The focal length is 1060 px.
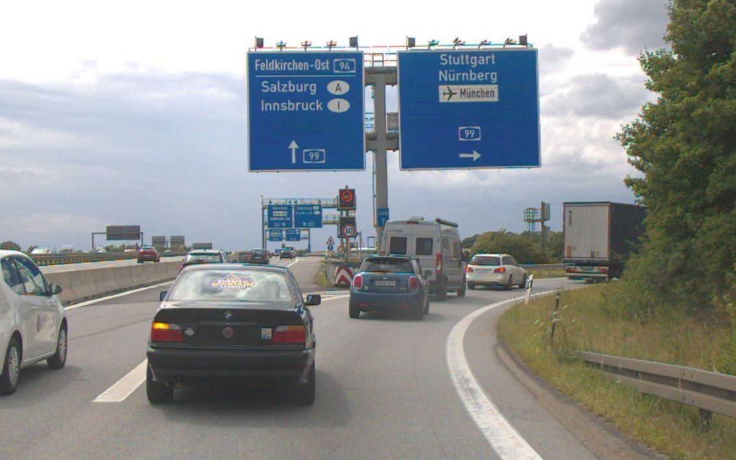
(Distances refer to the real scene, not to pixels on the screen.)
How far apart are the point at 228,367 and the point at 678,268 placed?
15893mm

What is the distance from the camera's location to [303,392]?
10.2 meters

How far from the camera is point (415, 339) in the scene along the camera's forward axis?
1855cm

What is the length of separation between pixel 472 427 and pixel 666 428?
1637 mm

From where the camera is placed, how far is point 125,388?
11.5 meters

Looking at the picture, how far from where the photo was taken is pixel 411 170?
5247 cm

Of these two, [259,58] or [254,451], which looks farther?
[259,58]

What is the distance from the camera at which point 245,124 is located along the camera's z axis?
51471mm

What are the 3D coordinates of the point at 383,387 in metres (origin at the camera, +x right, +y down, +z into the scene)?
(0.18, 1.68, 11.89)

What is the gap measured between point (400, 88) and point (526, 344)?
3679 centimetres

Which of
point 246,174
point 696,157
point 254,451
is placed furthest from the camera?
point 246,174

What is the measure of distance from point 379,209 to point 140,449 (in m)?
44.7

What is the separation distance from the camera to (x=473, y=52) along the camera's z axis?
2076 inches

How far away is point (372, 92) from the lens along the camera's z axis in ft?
178

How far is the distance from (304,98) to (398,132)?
487cm

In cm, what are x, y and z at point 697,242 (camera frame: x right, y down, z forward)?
(656, 23, 2146)

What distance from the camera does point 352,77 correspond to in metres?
52.2

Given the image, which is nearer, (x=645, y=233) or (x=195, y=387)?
(x=195, y=387)

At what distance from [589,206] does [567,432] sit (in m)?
47.0

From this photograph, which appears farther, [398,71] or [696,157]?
[398,71]

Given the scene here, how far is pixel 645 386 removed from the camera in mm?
10555

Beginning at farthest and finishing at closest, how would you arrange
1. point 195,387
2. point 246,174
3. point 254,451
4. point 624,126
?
point 246,174 → point 624,126 → point 195,387 → point 254,451

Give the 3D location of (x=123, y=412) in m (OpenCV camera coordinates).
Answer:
(-2.28, 1.62, 9.77)
